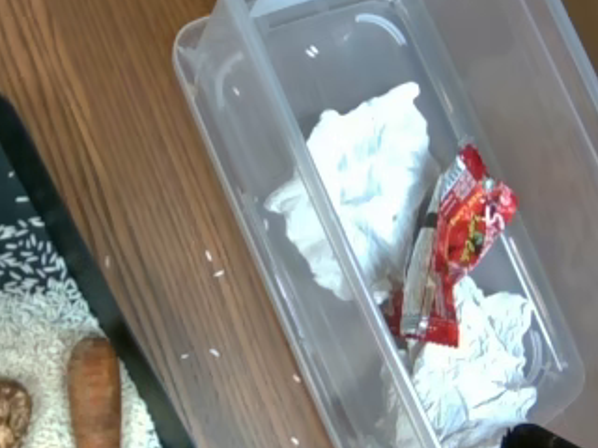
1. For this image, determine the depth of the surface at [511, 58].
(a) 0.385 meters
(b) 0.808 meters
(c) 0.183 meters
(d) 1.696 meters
(a)
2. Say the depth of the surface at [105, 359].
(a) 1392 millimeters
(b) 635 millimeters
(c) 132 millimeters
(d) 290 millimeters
(d)
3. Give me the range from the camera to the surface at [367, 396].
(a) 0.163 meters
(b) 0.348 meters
(b)
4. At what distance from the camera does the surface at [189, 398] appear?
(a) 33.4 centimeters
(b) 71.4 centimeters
(a)
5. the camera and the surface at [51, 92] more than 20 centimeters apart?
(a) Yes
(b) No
(a)
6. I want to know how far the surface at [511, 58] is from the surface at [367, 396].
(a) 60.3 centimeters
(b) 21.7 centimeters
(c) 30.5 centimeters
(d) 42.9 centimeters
(b)
